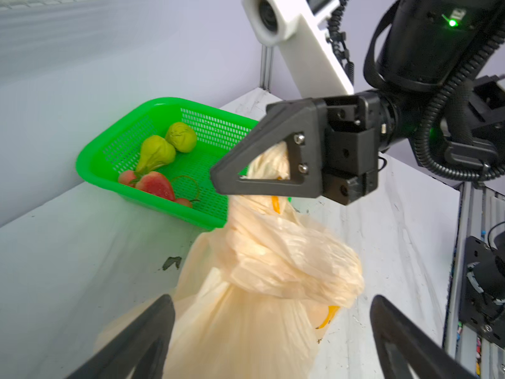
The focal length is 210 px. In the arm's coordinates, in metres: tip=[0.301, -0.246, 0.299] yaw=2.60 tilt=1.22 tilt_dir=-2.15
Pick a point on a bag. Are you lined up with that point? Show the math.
Bag: pixel (270, 274)
Where the gripper would land, going straight down: (253, 372)
Offset right in the image ≈ 0.002 m
Offset up in the image ≈ 0.027 m
Image right, in the arm's axes = (cos(yaw), sin(yaw)) = (cos(2.60), sin(2.60)) = (-0.857, 0.516)
Image up, in the arm's axes = (-sin(yaw), cos(yaw)) = (-0.516, -0.857)
Move = offset right × image right + offset up × image up = 0.002 × (-0.857, 0.516) + 0.027 × (-0.516, -0.857) = (-0.016, -0.022) m
Goal = tip + move = (0.301, -0.246) + (-0.016, -0.022) = (0.285, -0.268) m
Length of the move = √((-0.016)² + (-0.022)²) = 0.027 m
Lined up (within 0.02 m)? 0.027 ≥ 0.02, so no
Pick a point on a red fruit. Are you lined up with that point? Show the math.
Red fruit: pixel (154, 183)
Where the gripper would land, going straight down: (253, 372)
Offset right in the image ≈ -0.203 m
Offset up in the image ≈ 0.258 m
Image right, in the arm's axes = (cos(yaw), sin(yaw)) = (cos(2.60), sin(2.60)) = (-0.857, 0.516)
Image up, in the arm's axes = (-sin(yaw), cos(yaw)) = (-0.516, -0.857)
Move = offset right × image right + offset up × image up = -0.203 × (-0.857, 0.516) + 0.258 × (-0.516, -0.857) = (0.041, -0.326) m
Goal = tip + move = (0.301, -0.246) + (0.041, -0.326) = (0.342, -0.572) m
Length of the move = √(0.041² + (-0.326)²) = 0.329 m
Lined up (within 0.02 m)? 0.329 ≥ 0.02, so no
